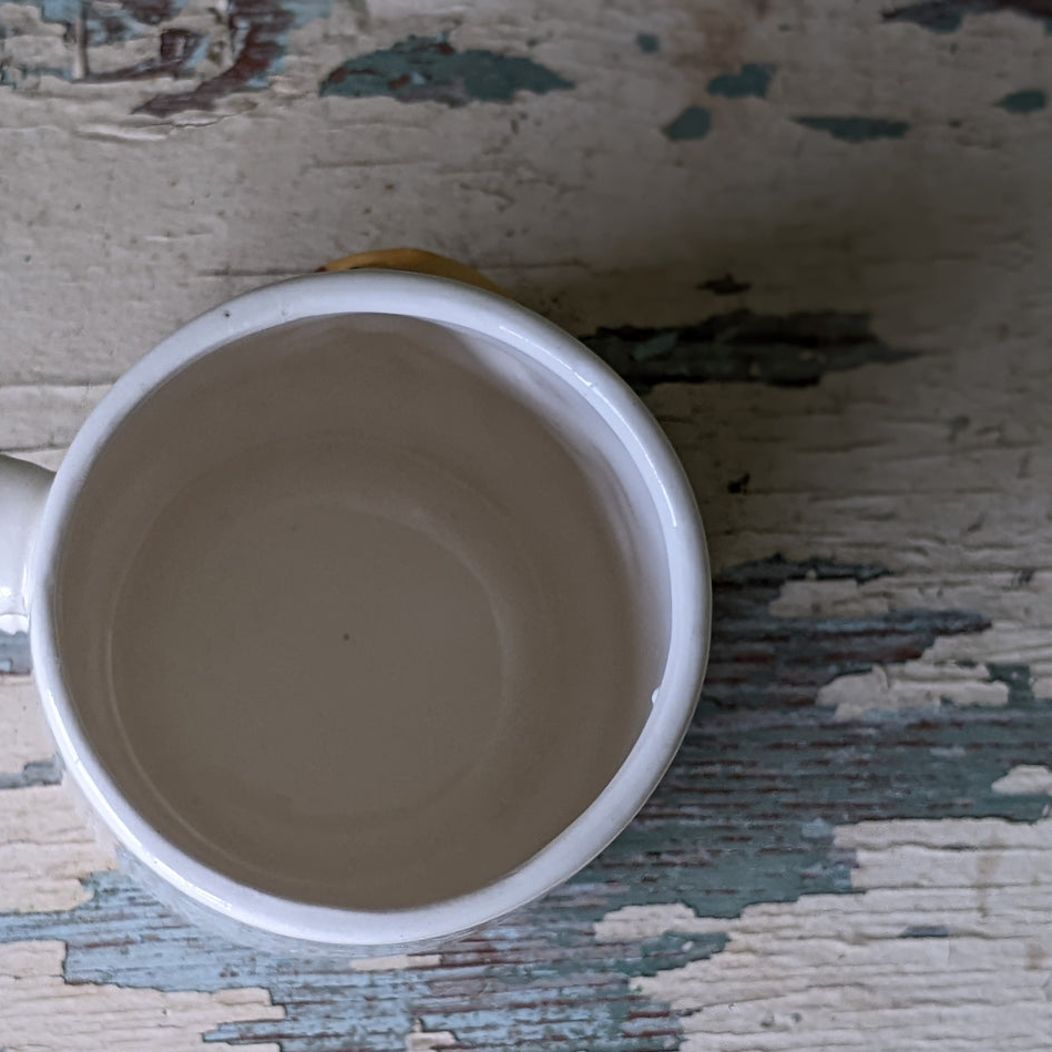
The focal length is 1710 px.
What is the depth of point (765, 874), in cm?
24.8
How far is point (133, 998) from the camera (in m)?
0.246
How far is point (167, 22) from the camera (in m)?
0.248
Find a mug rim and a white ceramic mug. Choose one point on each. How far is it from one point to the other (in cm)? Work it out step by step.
Mug rim: at (676, 640), depth ~ 19.1 cm
White ceramic mug: at (313, 600), depth ~ 24.1 cm
Difference in the image plane ~ 4.3 cm
Depth difference = 24.1 - 19.1 = 5.0 cm
Straight-line distance = sqrt(difference in the image plane**2 + depth difference**2) = sqrt(4.3**2 + 5.0**2) = 6.6 cm
